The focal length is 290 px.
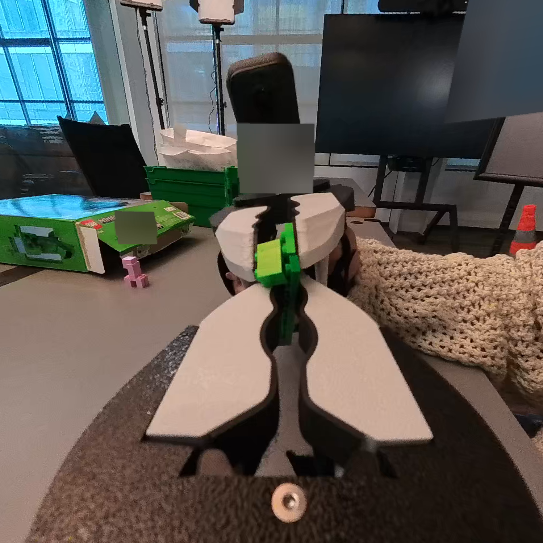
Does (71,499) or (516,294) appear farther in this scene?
(516,294)

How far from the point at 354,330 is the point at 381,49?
3.06 m

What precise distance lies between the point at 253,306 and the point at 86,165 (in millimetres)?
1472

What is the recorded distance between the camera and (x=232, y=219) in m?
0.17

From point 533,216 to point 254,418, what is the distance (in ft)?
5.81

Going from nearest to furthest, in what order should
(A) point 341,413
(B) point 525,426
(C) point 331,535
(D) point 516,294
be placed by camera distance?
(C) point 331,535, (A) point 341,413, (D) point 516,294, (B) point 525,426

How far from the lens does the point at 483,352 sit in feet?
0.78

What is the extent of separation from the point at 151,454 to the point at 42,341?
11.75 inches

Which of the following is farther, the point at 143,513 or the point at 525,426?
the point at 525,426

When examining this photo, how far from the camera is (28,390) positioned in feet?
0.73

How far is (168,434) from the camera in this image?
62 millimetres

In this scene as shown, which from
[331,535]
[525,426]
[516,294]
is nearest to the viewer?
[331,535]

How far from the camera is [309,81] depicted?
152.23 inches

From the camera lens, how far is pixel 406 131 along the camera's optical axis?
8.519 ft

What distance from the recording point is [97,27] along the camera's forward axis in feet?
12.32

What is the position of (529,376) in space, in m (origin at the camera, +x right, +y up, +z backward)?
(0.228, -0.094, -0.236)

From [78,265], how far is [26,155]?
4008mm

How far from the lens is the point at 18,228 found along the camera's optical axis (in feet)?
1.45

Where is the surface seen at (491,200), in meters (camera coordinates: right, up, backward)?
(2.816, 0.861, -3.681)

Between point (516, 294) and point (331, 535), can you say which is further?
point (516, 294)

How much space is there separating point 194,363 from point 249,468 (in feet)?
0.39

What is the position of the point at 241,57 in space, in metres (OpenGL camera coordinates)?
(-0.348, 2.591, -3.929)

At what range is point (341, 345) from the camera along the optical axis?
0.09 m
